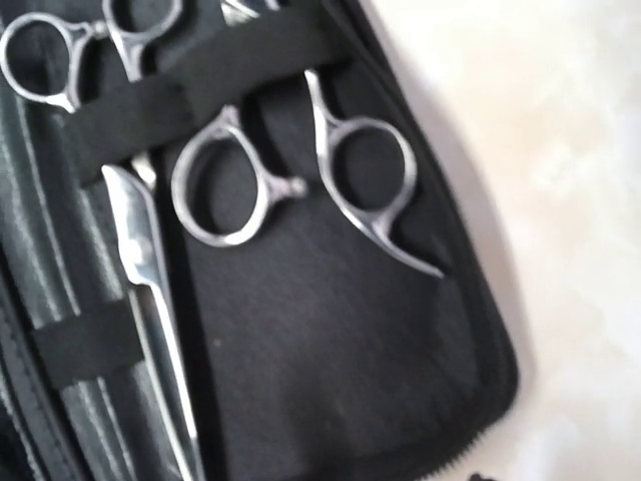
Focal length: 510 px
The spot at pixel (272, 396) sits 12.9 centimeters from the camera.
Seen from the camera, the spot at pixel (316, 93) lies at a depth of 12.3 centimeters.
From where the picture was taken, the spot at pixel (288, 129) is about 12.7 centimeters away.
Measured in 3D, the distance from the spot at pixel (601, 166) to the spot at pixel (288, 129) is 8.7 centimeters.
